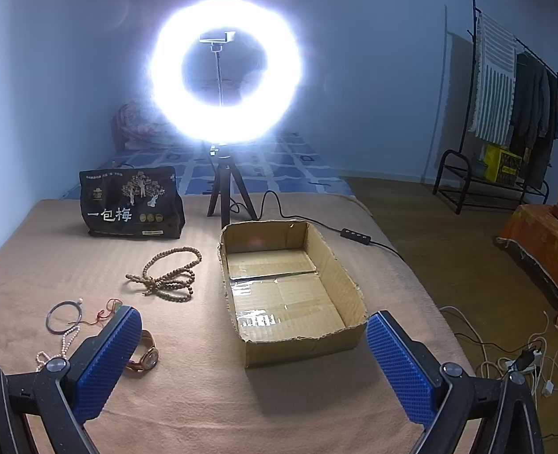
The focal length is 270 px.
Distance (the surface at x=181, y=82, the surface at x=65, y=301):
17.8 inches
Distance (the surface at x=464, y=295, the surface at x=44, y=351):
52.1 inches
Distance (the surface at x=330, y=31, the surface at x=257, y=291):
69.0 inches
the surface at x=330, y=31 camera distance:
56.4 inches
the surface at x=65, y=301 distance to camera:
13.6 inches
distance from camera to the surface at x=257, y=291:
16.8 inches
